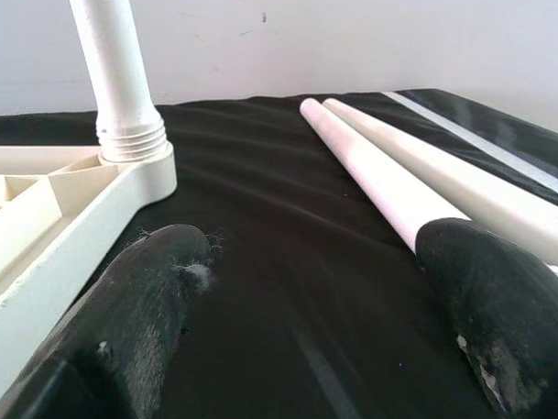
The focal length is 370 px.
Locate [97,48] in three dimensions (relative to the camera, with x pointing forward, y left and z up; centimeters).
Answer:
(24.4, 12.1, 10.7)

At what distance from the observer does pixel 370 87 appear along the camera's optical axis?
1.855ft

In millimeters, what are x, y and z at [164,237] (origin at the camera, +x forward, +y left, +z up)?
(84, 26, -6)

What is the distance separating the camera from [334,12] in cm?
51.0

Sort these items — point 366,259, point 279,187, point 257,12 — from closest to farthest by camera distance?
point 366,259, point 279,187, point 257,12

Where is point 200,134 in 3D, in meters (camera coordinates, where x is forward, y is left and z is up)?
(0.419, 0.089, 0.085)

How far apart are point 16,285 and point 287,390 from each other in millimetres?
131

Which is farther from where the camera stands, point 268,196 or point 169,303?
point 268,196

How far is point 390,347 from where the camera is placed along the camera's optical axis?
0.177 m

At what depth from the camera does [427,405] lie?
152mm

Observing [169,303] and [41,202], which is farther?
[41,202]

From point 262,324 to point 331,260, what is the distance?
0.062 metres

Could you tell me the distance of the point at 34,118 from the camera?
48.2 centimetres

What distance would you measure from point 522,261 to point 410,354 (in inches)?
4.74

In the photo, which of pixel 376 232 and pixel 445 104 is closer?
pixel 376 232

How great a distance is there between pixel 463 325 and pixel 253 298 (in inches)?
5.66

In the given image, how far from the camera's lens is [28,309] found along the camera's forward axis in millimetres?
169

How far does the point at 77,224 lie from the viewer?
0.214 m

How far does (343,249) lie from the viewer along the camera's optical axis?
0.781 ft

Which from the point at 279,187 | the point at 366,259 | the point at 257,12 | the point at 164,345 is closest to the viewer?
the point at 164,345

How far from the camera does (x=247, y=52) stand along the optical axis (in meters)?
0.513

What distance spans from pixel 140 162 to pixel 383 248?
0.622 ft

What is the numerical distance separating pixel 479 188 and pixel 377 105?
0.322 meters
